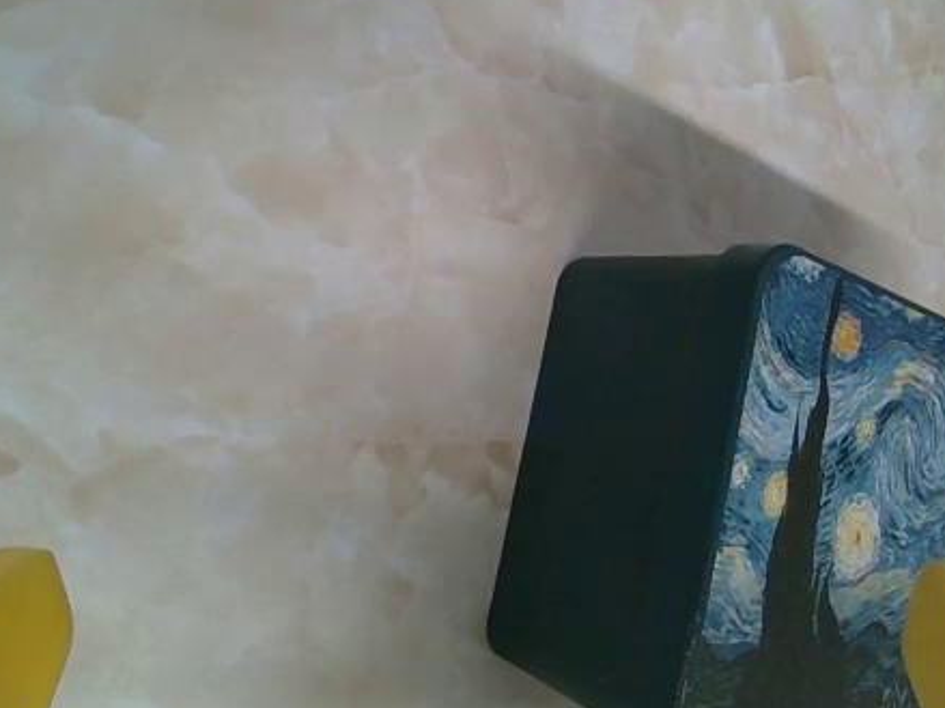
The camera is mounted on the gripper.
> How far apart sideways are the gripper tips and the Starry Night box at [668, 498], and in what direction? (in m)
right: 0.04
> Along the gripper's forward direction, how far do the fingertips have left to the Starry Night box at [668, 498]? (in m) Just the number.
0.09
